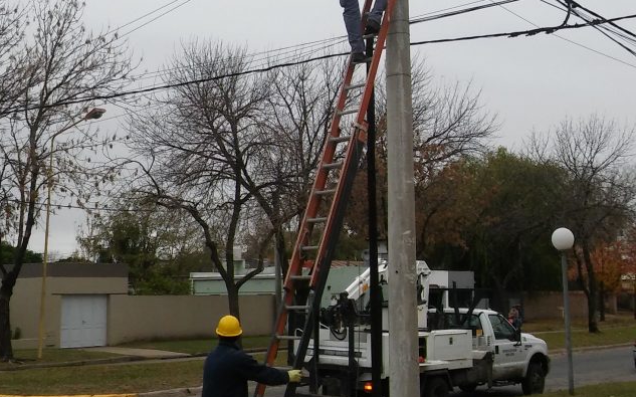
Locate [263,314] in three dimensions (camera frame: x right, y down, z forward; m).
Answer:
(-2.58, 5.50, 42.41)

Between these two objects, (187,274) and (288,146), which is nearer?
(288,146)

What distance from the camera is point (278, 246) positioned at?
98.5 ft

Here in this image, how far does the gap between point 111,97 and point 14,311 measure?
736 inches

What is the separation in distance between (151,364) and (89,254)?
3519 centimetres

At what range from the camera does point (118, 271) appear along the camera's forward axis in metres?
38.5

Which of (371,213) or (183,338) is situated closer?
(371,213)

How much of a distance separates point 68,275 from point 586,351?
2091 cm

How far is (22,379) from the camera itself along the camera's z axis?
21.2 m

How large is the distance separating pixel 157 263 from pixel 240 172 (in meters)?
25.8

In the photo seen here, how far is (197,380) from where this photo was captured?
2161 centimetres

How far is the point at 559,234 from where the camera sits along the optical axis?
1679 cm

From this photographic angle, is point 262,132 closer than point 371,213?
No

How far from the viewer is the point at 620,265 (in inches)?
2156

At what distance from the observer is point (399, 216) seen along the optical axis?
9033 millimetres

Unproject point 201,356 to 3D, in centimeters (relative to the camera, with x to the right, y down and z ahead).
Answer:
(-400, 541, 3064)

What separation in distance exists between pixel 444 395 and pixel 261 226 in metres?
18.4

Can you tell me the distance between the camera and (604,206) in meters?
42.3

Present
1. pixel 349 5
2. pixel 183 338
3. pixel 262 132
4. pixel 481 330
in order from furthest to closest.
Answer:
pixel 183 338
pixel 262 132
pixel 481 330
pixel 349 5

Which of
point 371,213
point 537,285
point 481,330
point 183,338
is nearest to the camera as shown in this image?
point 371,213

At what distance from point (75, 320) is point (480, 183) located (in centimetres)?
1784

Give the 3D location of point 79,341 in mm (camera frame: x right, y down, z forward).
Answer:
(-9527, 5701, 35743)

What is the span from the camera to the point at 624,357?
31.1 m
